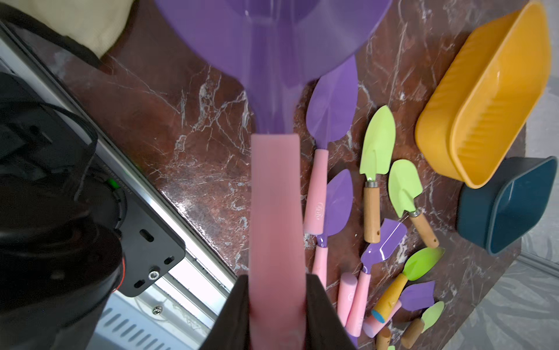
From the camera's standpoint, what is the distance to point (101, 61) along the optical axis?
0.164 meters

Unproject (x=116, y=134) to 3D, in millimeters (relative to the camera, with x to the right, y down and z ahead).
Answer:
(-149, -34, 180)

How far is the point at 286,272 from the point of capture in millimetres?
61

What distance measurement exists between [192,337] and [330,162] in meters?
0.281

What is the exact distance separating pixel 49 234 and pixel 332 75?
0.267m

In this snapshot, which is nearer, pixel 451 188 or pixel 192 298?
pixel 192 298

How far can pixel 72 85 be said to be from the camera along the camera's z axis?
162 mm

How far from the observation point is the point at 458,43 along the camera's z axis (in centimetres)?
32.3

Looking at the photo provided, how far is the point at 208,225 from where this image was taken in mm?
231

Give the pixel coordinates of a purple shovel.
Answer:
(272, 60)

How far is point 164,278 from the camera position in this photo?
0.222 meters

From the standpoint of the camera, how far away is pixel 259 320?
6.4 cm

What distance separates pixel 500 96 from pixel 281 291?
551 millimetres

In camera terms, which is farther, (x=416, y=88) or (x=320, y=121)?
(x=416, y=88)

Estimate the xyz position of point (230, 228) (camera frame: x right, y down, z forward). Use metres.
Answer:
(-0.059, 0.063, 0.242)

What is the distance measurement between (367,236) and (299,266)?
279 millimetres

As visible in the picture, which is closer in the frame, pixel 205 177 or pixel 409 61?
pixel 205 177

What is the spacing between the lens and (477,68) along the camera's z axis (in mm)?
275
